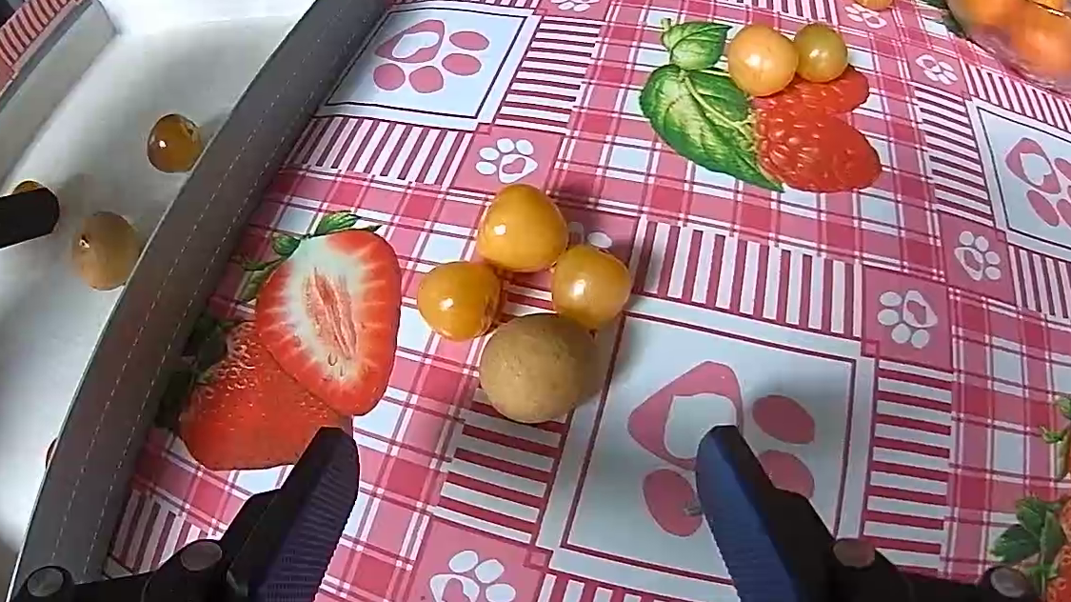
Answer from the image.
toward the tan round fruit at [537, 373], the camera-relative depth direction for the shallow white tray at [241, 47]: closer
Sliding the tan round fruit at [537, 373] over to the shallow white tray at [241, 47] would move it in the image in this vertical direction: up.
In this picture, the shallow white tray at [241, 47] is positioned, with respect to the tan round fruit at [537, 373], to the left.
